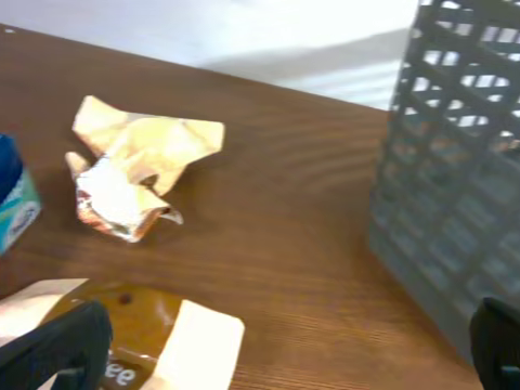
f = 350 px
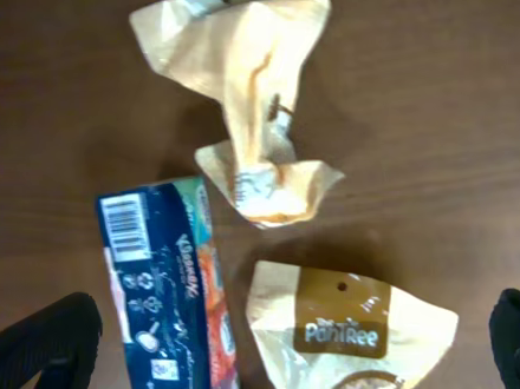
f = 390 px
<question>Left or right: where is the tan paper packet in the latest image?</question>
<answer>Right.</answer>
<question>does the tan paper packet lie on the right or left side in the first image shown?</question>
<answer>Left.</answer>
